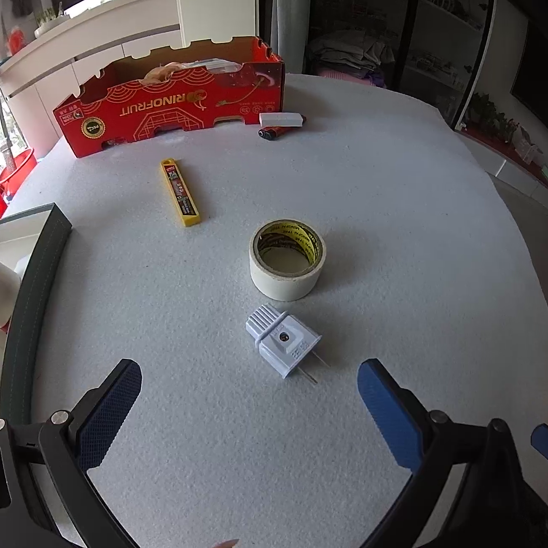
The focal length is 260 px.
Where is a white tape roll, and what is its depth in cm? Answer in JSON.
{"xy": [277, 235], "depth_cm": 17.5}
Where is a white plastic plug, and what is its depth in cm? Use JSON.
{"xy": [284, 339], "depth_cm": 14.6}
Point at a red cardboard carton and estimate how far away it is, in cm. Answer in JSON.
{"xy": [116, 109], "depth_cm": 22.6}
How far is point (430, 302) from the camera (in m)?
0.170
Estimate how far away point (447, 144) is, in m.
0.290
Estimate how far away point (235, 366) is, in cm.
15.5
